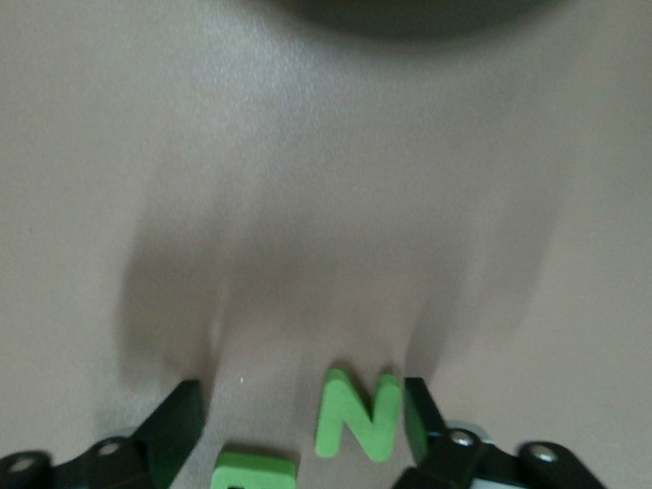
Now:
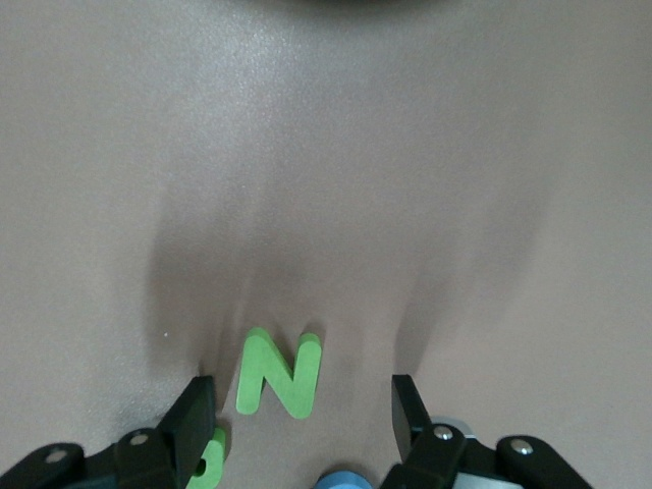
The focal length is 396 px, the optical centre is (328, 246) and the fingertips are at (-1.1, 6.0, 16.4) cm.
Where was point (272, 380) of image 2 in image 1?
[352, 423]
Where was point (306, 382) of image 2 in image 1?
[386, 425]
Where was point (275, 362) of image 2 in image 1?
[357, 407]
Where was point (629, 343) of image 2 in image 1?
out of view
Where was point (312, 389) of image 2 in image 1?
[393, 433]
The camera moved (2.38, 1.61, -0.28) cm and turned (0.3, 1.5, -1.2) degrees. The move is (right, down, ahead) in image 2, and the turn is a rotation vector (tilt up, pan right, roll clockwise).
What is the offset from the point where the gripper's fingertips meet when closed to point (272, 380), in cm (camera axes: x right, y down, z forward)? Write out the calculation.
Same point in image 1: (352, 423)
Lens distortion: small
With the camera's turn undone = (352, 423) rotated by (-0.3, -1.5, 1.2) degrees = (338, 426)
Parallax in x = 338 - 272 = 66 px
Pixels from centre = 338 - 328 = 10 px
Depth = (focal length · move right - pixels from centre · move ahead) / parallax = (396 · 2.38 - 10 · (-0.28)) / 66 = (942.48 - (-2.8)) / 66 = 945.28 / 66 = 14.3 cm
Right of the camera = (x - centre x) · depth / focal length = (272 - 328) · 14.3 / 396 = -2.0 cm
Down from the camera = (y - centre y) · depth / focal length = (380 - 246) · 14.3 / 396 = 4.8 cm
Offset = (right, down, depth) - fingertips = (-2.0, 4.8, 14.3) - (-1.1, 6.0, 16.4) = (-0.9, -1.2, -2.1) cm
Would the fingertips close on that exact spot? maybe
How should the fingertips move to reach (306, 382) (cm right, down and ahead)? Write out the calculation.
Same point in image 1: (386, 425)
Lens distortion: small
With the camera's turn undone = (386, 425) rotated by (-0.3, -1.5, 1.2) degrees = (372, 428)
Parallax in x = 372 - 306 = 66 px
Pixels from centre = 372 - 328 = 44 px
Depth = (focal length · move right - pixels from centre · move ahead) / parallax = (396 · 2.38 - 44 · (-0.28)) / 66 = (942.48 - (-12.32)) / 66 = 954.8 / 66 = 14.5 cm
Right of the camera = (x - centre x) · depth / focal length = (306 - 328) · 14.5 / 396 = -0.8 cm
Down from the camera = (y - centre y) · depth / focal length = (382 - 246) · 14.5 / 396 = 5.0 cm
Offset = (right, down, depth) - fingertips = (-0.8, 5.0, 14.5) - (-1.1, 6.0, 16.4) = (0.3, -1.0, -1.9) cm
Would the fingertips close on that exact spot? maybe
